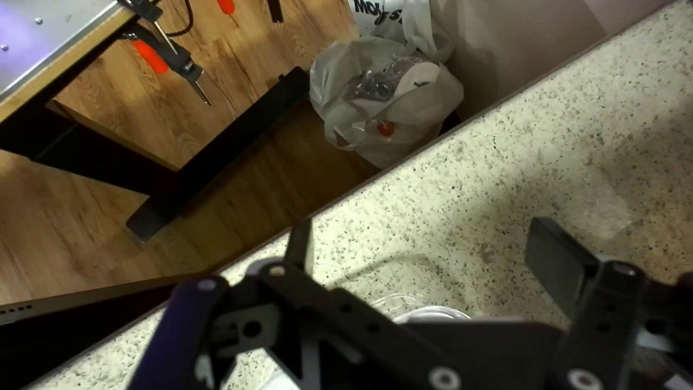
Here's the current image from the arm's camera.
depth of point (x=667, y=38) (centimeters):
41.8
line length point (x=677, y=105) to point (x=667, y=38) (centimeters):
7.4
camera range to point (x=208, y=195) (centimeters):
119.8
